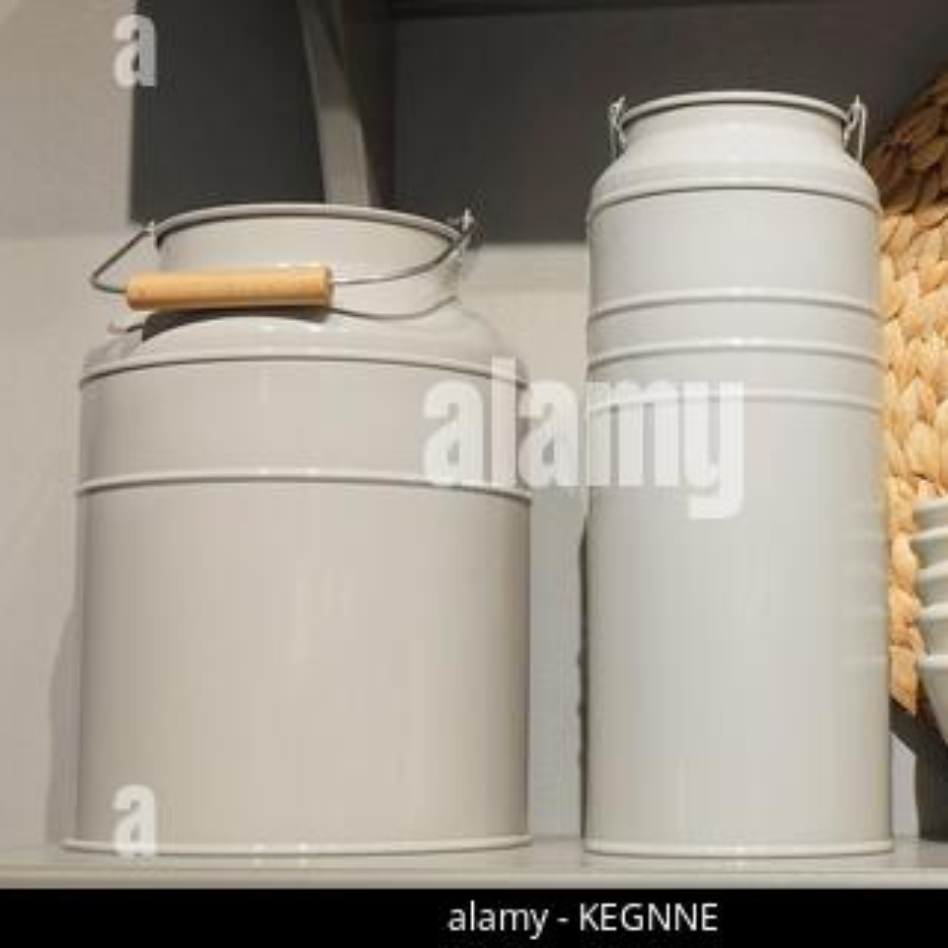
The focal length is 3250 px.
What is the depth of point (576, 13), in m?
1.562
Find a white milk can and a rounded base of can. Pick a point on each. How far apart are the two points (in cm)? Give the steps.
White milk can: pixel (801, 513), depth ≈ 129.2 cm
Rounded base of can: pixel (306, 845), depth ≈ 127.9 cm
Offset across the image ≈ 23.5 cm
Depth offset = 129.2 − 127.9 = 1.3 cm
Total distance = √(offset across the image² + depth offset²) = √(23.5² + 1.3²) = 23.5 cm
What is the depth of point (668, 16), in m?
1.555
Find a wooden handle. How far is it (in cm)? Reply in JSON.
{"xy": [232, 288], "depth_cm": 130.7}
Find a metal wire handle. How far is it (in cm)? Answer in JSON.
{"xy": [336, 279], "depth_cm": 133.2}
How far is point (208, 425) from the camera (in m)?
1.304
